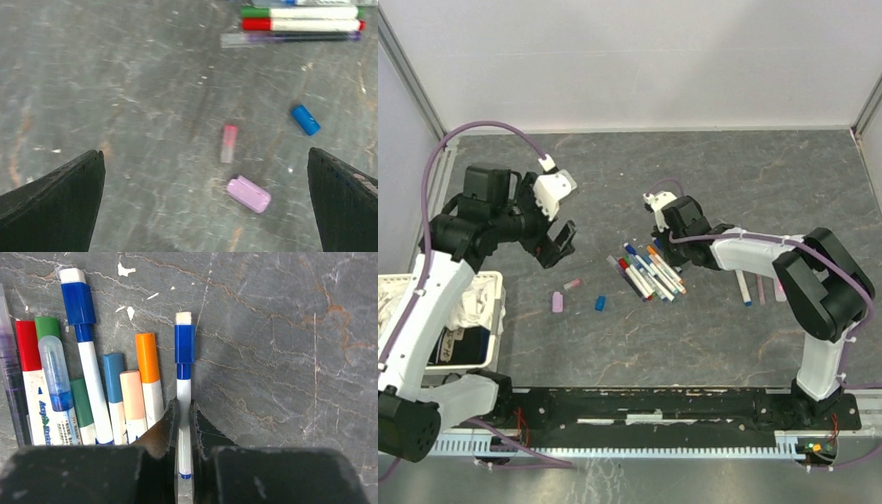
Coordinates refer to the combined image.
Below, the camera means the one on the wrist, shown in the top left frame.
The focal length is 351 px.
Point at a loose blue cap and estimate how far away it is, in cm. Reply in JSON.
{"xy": [305, 119], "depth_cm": 34.8}
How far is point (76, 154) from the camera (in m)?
0.387
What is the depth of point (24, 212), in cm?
8.5
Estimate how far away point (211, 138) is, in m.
0.371
